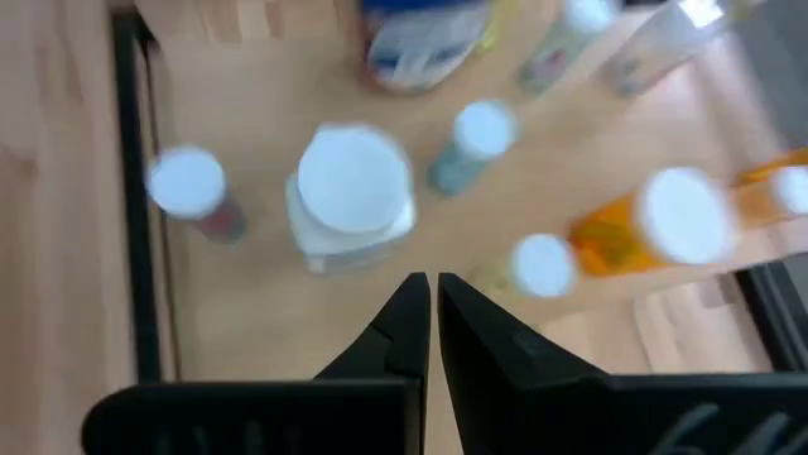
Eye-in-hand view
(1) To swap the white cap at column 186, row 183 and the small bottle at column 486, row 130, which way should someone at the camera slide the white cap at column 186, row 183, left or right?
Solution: right
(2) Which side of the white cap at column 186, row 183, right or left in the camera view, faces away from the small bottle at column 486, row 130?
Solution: left
